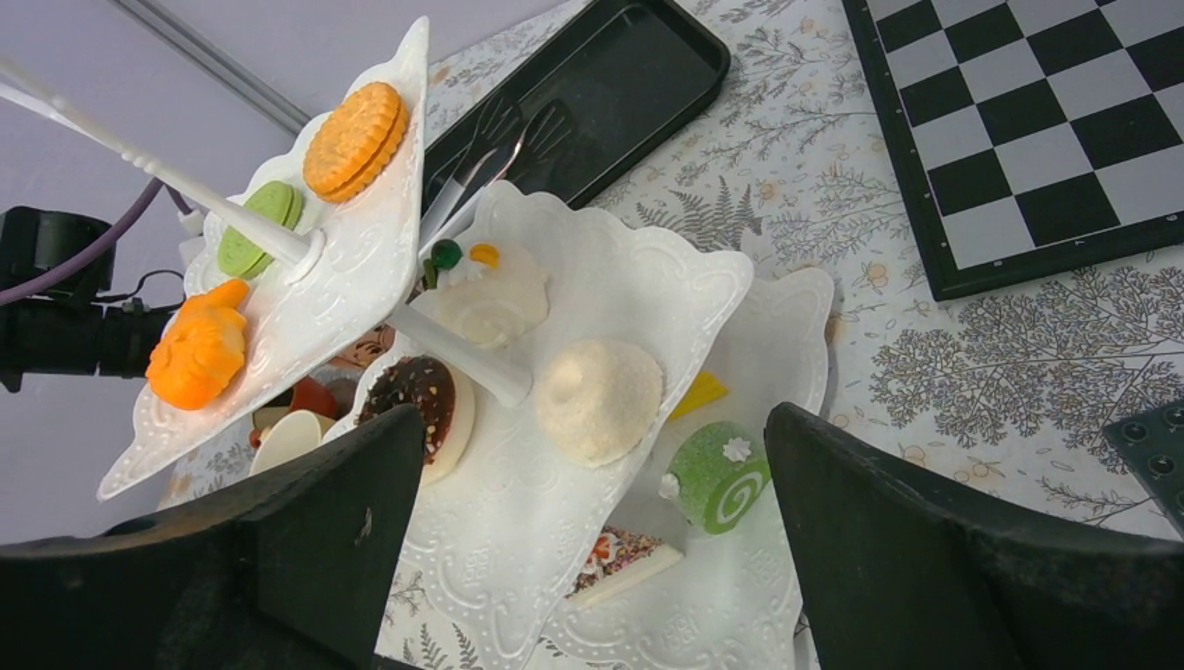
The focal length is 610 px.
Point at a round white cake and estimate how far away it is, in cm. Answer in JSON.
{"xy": [598, 394], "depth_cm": 23.6}
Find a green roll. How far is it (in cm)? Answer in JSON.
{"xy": [716, 475], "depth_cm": 31.9}
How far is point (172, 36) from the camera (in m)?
0.820
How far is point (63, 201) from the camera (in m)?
0.719
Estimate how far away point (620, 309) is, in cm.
28.1
